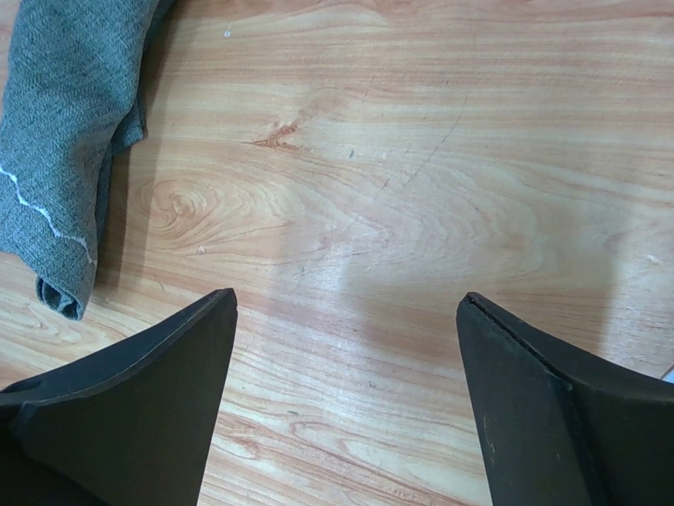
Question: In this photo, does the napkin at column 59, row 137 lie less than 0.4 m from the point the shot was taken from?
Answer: yes

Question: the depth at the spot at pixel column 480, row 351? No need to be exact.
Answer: 12 cm

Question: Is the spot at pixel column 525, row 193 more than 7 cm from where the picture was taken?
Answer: yes

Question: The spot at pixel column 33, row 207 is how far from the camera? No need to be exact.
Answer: 21 cm

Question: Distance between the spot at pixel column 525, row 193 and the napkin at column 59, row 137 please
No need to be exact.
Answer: 20 cm

